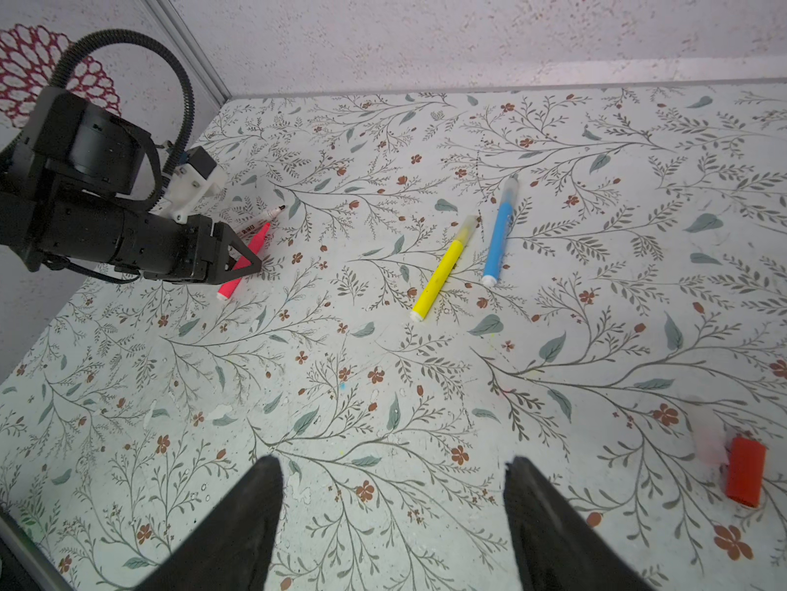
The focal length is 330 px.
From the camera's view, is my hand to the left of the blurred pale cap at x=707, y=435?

yes

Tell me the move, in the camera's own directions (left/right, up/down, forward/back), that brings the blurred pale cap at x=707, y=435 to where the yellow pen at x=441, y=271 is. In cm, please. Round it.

18 centimetres left / 12 centimetres up / 11 centimetres forward

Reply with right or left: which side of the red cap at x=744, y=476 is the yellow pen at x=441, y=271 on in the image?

left

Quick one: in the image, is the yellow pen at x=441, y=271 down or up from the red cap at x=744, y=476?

up

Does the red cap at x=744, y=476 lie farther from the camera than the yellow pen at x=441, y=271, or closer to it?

closer

